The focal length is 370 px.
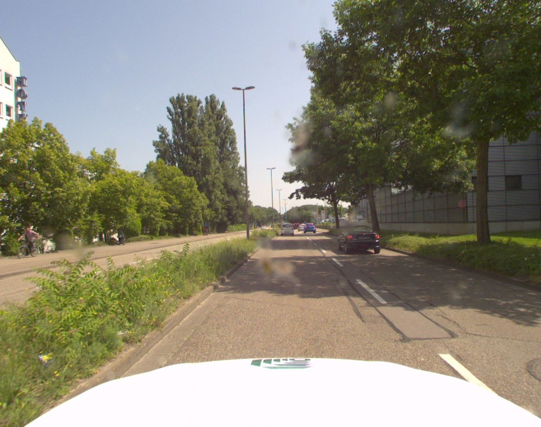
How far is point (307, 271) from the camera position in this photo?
11904 millimetres

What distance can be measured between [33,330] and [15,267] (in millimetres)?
16520

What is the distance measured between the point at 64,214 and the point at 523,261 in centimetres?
2577

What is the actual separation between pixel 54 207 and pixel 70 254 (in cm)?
322

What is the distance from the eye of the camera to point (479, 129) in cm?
943

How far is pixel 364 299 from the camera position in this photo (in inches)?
301

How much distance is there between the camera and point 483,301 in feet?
23.2

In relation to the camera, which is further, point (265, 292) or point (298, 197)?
point (298, 197)

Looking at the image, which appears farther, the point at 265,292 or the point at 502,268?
the point at 502,268

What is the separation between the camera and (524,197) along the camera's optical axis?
2689 cm

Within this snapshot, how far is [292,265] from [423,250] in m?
5.73

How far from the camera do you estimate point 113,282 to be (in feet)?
16.9

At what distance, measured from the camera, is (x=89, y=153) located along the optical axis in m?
32.8

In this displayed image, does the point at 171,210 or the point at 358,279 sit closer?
the point at 358,279

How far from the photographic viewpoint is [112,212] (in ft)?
107

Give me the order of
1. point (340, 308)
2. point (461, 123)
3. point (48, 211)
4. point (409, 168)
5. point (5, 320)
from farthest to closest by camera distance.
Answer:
point (409, 168) > point (48, 211) > point (461, 123) > point (340, 308) > point (5, 320)

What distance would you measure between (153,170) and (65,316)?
161 ft

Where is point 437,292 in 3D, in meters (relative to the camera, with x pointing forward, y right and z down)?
(8.20, 3.76, 1.76)

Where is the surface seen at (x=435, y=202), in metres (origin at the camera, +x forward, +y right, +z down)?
(33.08, 14.92, -1.00)

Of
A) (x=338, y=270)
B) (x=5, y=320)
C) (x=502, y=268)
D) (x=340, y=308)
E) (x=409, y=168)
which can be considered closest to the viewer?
(x=5, y=320)

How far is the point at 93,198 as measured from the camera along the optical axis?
3027 cm

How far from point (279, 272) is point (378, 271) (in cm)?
318

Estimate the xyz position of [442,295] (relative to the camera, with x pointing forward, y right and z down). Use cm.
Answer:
(776, 367, 174)
